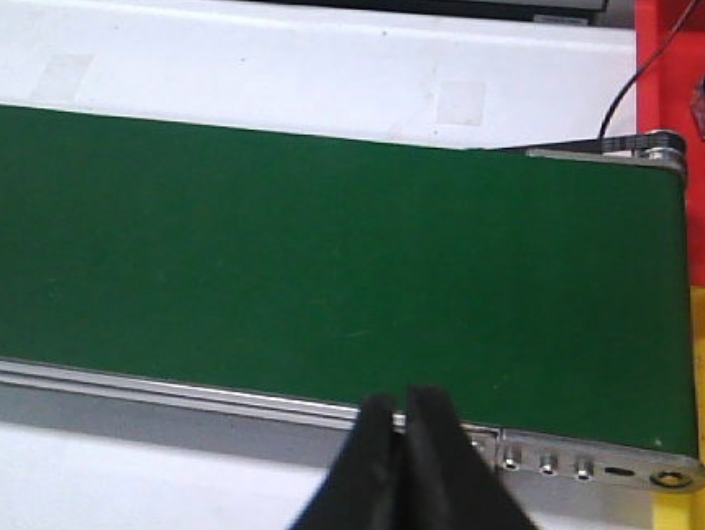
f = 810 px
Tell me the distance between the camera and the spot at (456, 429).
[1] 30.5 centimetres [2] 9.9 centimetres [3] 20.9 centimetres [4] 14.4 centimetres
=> 2
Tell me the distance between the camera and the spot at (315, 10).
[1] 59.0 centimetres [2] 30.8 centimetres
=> 1
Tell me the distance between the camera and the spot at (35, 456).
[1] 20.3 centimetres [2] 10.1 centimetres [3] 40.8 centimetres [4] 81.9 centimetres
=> 3
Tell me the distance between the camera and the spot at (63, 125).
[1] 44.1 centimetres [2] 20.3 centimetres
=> 1
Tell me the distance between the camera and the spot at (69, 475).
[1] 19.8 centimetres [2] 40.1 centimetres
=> 2
